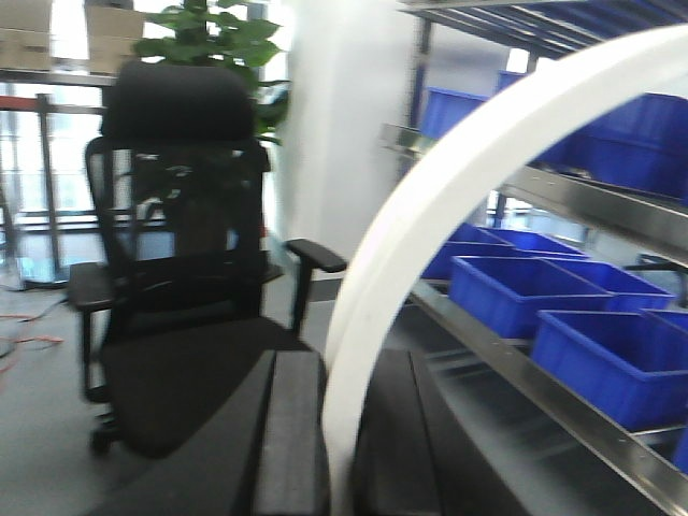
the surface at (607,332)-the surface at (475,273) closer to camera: The surface at (607,332)
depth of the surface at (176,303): 1.6 meters
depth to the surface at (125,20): 2.3 meters
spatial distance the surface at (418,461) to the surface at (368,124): 2.3 meters
